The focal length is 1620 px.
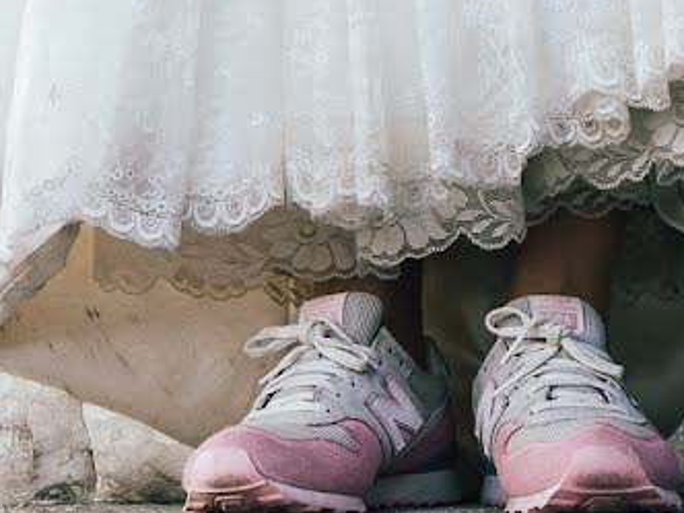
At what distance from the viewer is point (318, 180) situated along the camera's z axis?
907mm

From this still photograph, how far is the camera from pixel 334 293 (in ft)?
3.35

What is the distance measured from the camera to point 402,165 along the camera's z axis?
2.98ft

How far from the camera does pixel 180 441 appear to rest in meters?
1.10

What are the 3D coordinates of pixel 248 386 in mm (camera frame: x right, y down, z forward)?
(-62, 86, 1080)

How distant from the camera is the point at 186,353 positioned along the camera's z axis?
1.08m

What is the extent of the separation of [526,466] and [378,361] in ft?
0.51

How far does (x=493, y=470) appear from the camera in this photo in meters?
1.01

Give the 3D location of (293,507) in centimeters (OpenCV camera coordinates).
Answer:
(-3, 13, 86)

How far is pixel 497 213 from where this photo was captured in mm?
914

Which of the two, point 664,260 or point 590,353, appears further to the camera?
point 664,260

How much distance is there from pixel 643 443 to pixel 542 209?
0.65 feet

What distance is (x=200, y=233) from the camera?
992 millimetres

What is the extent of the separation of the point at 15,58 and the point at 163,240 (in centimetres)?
14

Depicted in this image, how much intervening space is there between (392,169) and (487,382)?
0.49 ft

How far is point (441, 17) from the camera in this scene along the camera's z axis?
0.90 m

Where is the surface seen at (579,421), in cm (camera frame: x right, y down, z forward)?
(13, 9, 86)

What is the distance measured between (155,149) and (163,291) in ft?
0.65

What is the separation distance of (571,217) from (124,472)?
35 centimetres
